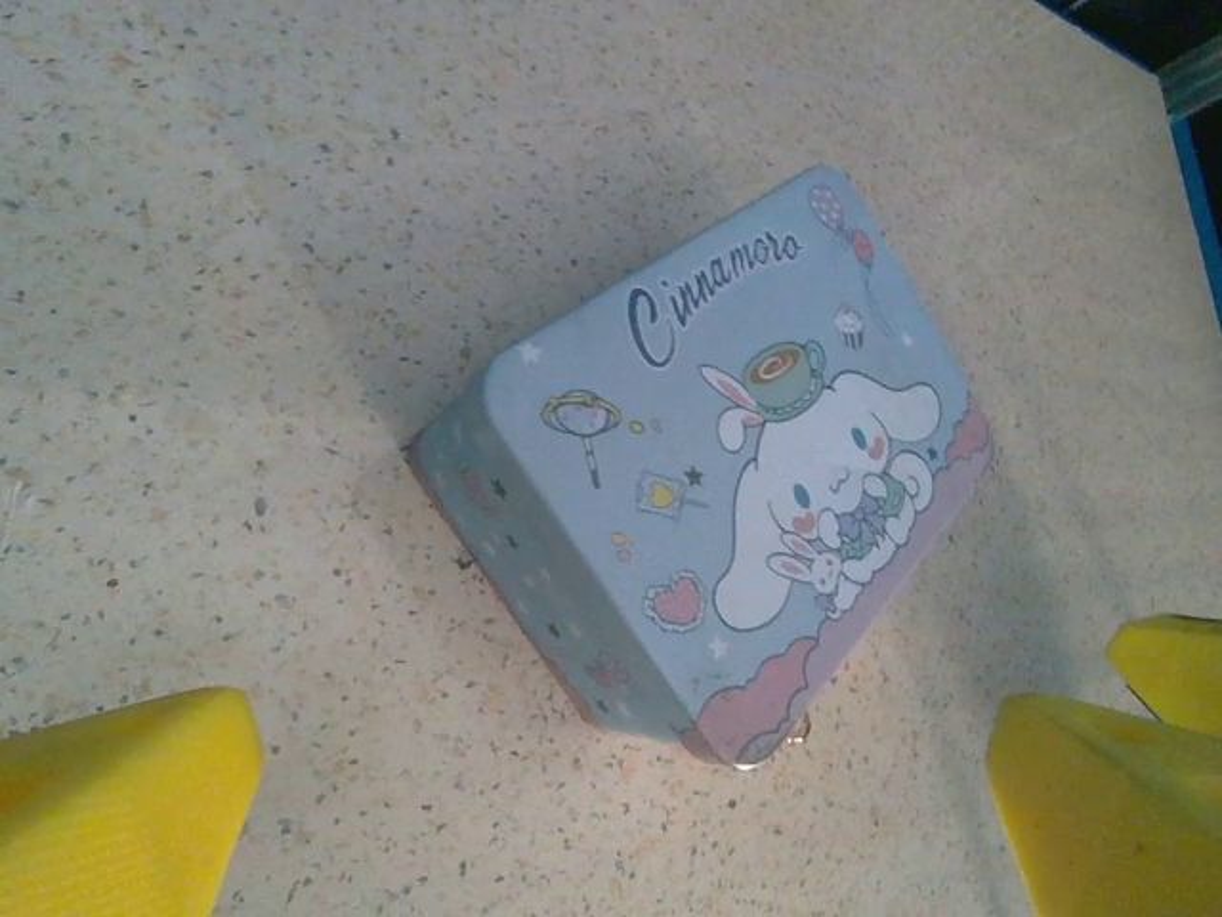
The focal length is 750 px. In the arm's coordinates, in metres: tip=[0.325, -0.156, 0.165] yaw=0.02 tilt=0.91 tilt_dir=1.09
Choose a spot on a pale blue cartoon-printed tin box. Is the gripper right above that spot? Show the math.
Pale blue cartoon-printed tin box: pixel (697, 478)
Spot straight below the gripper: (351, 698)
Gap right in the image ≈ 0.070 m
Gap up in the image ≈ 0.060 m
Image right, in the arm's axes = (cos(yaw), sin(yaw)) = (cos(0.02), sin(0.02)) = (1.000, 0.020)
Image up, in the arm's axes = (-sin(yaw), cos(yaw)) = (-0.020, 1.000)
Move = gap right × image right + gap up × image up = 0.070 × (1.000, 0.020) + 0.060 × (-0.020, 1.000) = (0.069, 0.061) m
Target = tip + move = (0.325, -0.156) + (0.069, 0.061) = (0.394, -0.095) m
Length of the move = √(0.069² + 0.061²) = 0.092 m
Lined up (within 0.02 m)? 0.092 ≥ 0.02, so no
